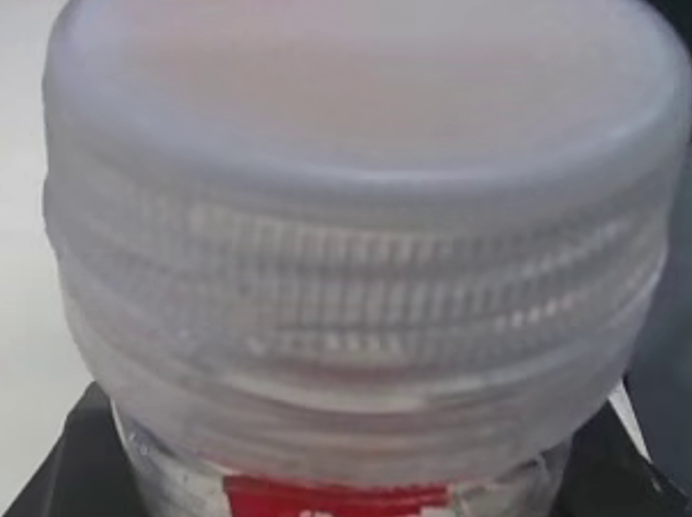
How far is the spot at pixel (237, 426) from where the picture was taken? about 53 mm
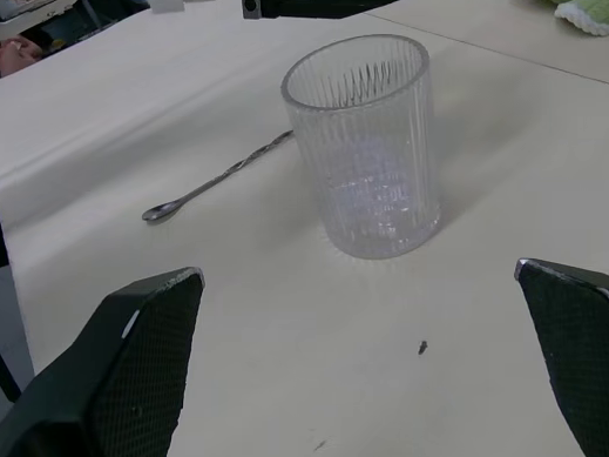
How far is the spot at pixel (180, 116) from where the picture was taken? about 421 mm
